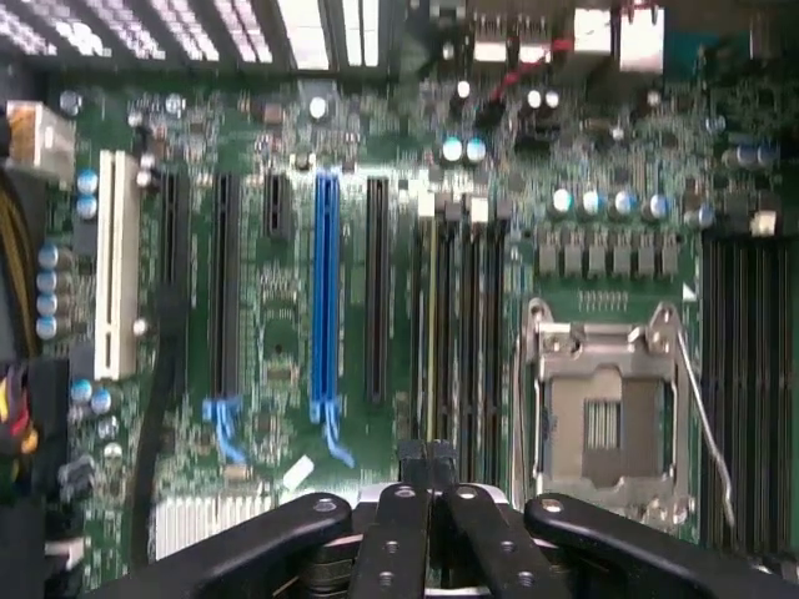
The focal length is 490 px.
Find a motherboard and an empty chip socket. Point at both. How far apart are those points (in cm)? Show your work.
Motherboard: pixel (287, 313), depth ≈ 20.2 cm
Empty chip socket: pixel (604, 417), depth ≈ 20.4 cm
Difference in the image plane ≈ 13.9 cm
Depth difference = 20.4 − 20.2 = 0.2 cm
Total distance = √(difference in the image plane² + depth difference²) = √(13.9² + 0.2²) = 13.9 cm
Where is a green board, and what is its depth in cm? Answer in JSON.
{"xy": [373, 151], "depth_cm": 20.5}
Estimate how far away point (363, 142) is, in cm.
20.4
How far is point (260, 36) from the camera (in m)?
0.175
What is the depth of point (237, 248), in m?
0.200
